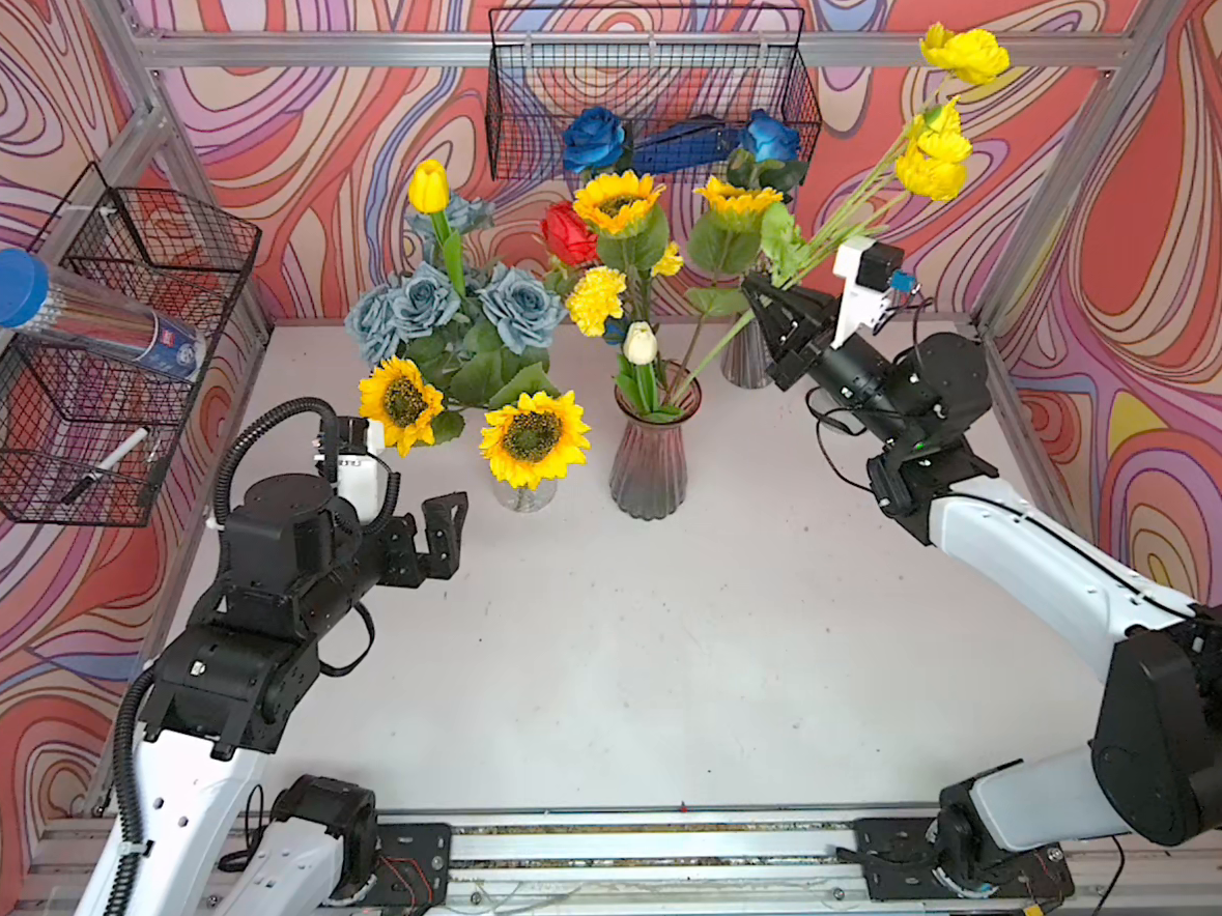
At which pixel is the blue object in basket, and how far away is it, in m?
(701, 141), 0.917 m
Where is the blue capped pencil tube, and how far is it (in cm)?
(26, 292), 62.4 cm
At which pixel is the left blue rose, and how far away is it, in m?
(593, 139), 0.755 m
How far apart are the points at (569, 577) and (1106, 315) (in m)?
0.78
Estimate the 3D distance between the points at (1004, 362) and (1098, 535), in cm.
32.5
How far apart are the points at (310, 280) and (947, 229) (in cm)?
98.6
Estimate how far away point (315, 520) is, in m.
0.51
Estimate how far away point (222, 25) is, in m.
0.90
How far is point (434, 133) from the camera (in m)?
1.02
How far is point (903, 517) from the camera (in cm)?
64.0
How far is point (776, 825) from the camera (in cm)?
78.1
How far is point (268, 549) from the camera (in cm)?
48.6
